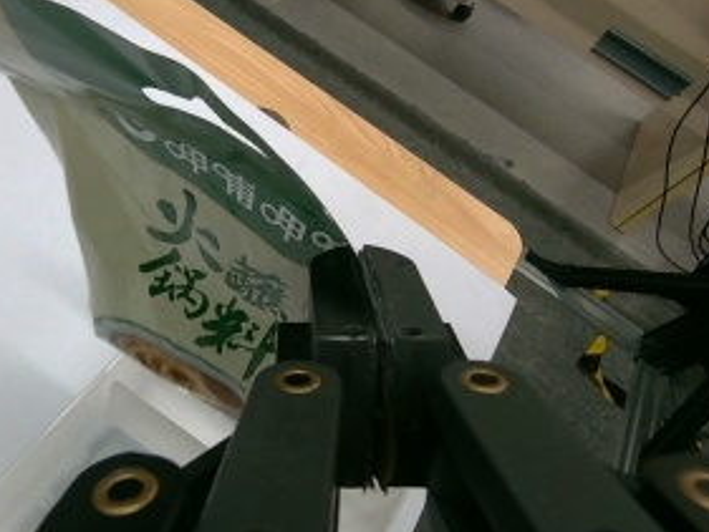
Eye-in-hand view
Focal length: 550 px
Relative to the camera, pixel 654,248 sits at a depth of 1.58 meters.
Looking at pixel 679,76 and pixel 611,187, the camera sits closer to pixel 679,76.
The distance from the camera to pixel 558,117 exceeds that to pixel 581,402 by 0.50 meters.
